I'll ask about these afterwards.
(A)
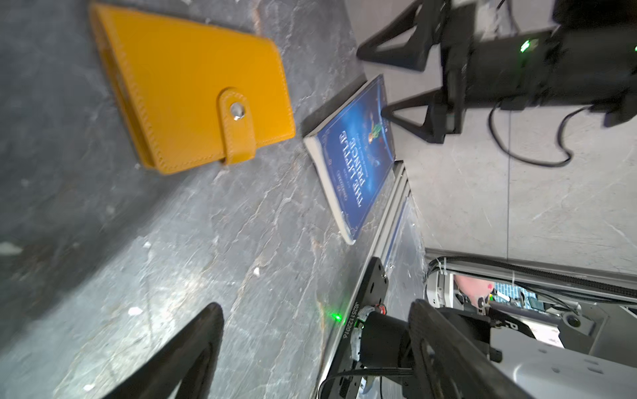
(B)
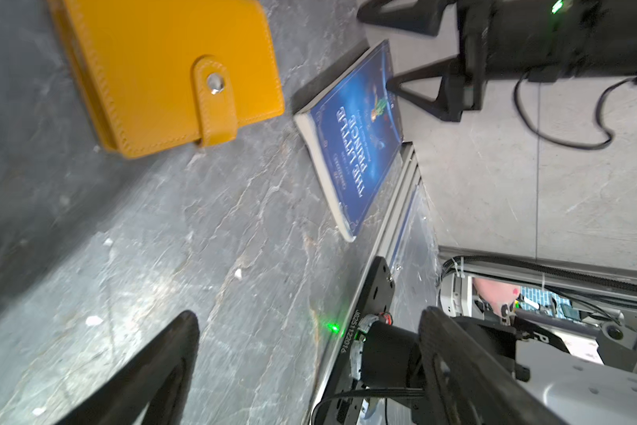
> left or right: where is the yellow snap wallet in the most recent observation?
left
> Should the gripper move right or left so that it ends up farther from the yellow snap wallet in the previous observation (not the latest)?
right
